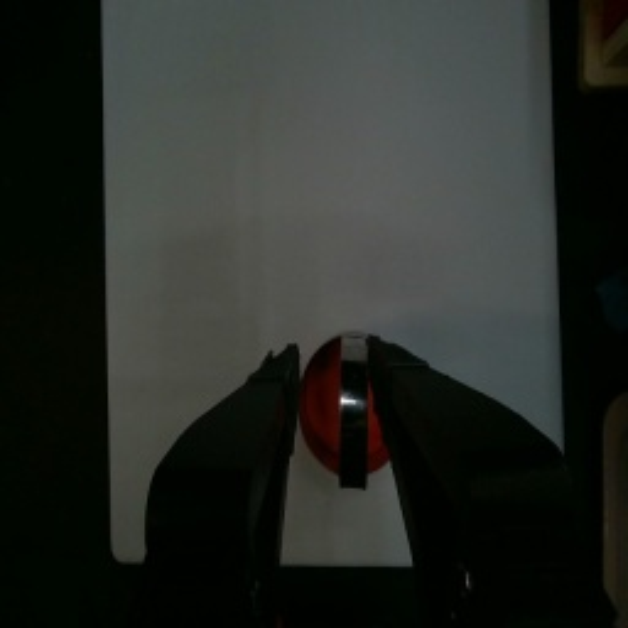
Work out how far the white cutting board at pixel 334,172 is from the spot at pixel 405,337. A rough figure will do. Approx. 8 centimeters.
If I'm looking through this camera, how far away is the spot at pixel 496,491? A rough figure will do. Approx. 7 centimeters.
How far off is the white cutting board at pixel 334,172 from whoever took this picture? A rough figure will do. Approx. 22 centimeters.
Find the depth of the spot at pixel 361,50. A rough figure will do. Approx. 22 centimeters.
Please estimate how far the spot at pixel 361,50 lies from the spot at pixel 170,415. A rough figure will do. Approx. 20 centimeters.
